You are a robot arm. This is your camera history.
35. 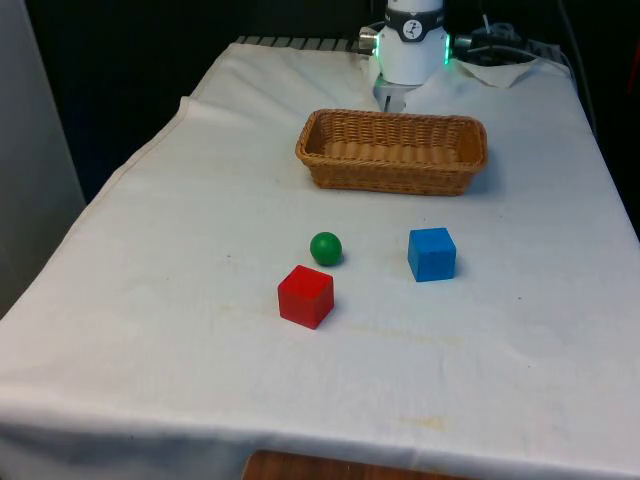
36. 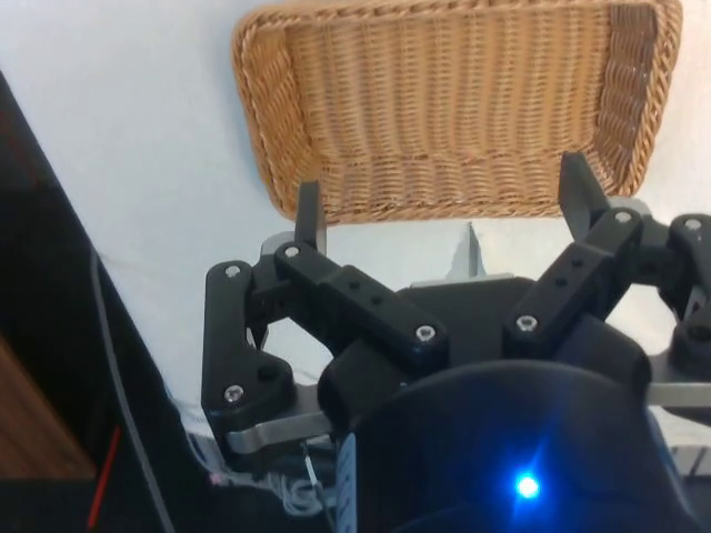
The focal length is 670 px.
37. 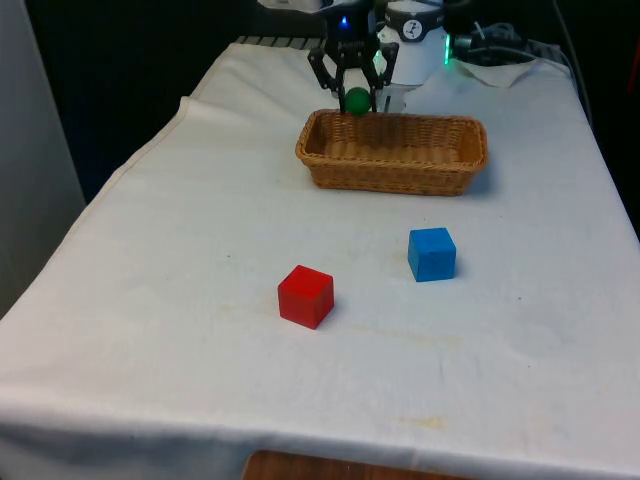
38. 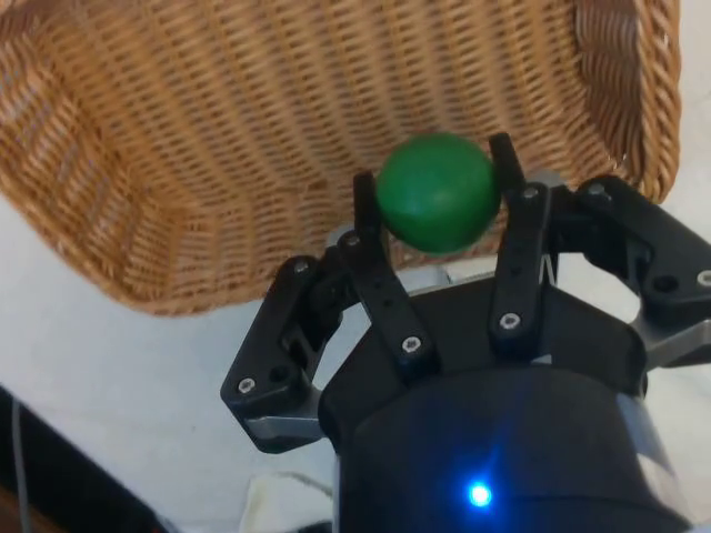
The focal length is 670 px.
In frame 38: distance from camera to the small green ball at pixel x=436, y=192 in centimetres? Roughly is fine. Around 19 cm
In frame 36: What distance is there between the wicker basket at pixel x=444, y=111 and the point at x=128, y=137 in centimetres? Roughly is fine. Around 27 cm
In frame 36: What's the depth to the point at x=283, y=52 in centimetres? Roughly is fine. Around 50 cm
